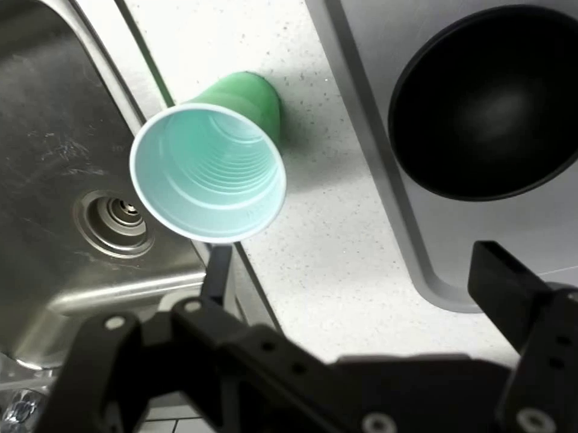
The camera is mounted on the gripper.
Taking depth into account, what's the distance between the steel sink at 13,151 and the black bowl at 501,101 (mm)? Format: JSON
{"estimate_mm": 556}
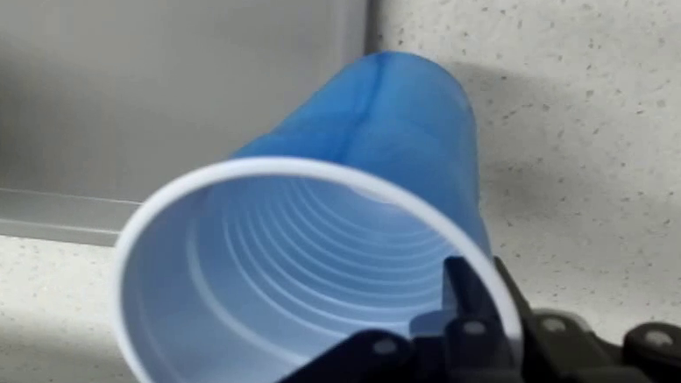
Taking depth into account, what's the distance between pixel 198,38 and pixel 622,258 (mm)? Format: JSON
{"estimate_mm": 233}
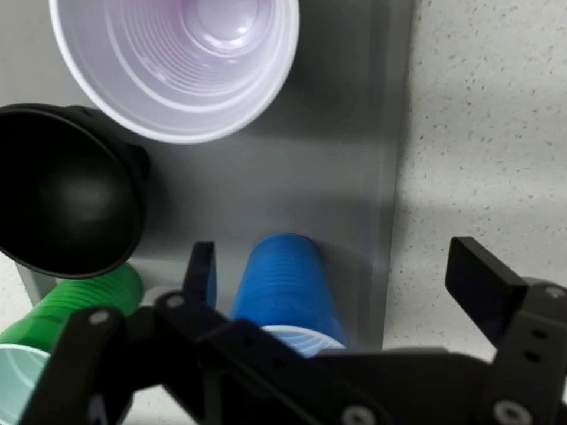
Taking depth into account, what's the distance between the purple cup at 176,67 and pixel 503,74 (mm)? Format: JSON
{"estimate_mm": 197}
